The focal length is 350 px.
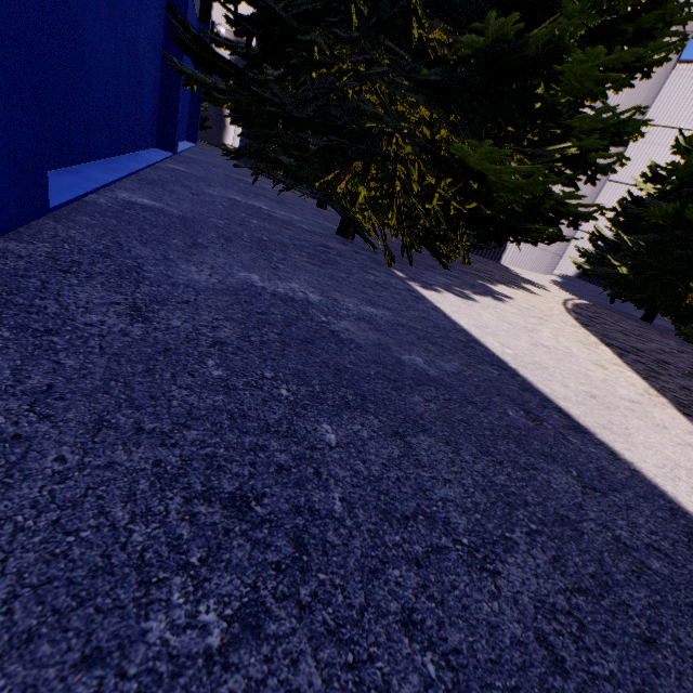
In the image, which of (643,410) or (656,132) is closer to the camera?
(643,410)

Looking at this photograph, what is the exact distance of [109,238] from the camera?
113 inches

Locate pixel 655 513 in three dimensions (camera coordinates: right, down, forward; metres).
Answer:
(1.68, 0.91, 1.88)

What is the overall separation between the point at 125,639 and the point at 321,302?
2602 millimetres

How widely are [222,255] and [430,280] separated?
3.49 m

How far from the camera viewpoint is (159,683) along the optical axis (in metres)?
0.74

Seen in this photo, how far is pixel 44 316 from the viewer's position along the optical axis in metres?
1.71

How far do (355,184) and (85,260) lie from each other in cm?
403

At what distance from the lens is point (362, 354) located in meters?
2.47

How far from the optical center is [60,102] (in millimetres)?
3980

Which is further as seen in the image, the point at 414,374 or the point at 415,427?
the point at 414,374

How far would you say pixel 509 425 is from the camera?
2242 mm

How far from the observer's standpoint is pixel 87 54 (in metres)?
4.52

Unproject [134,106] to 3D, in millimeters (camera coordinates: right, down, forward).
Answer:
(-4410, -4997, 7219)

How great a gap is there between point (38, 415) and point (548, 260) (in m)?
17.8

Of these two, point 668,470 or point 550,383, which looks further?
point 550,383

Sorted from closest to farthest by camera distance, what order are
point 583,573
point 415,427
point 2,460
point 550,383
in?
point 2,460, point 583,573, point 415,427, point 550,383

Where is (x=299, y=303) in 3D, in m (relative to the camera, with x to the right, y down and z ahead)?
(-0.40, -0.36, 2.95)

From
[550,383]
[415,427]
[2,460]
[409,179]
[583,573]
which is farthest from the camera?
[409,179]

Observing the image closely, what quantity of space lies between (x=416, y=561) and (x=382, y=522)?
165mm

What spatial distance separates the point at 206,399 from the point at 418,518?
1.03 metres

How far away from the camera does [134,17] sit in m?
6.34

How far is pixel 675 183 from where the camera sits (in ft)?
32.6
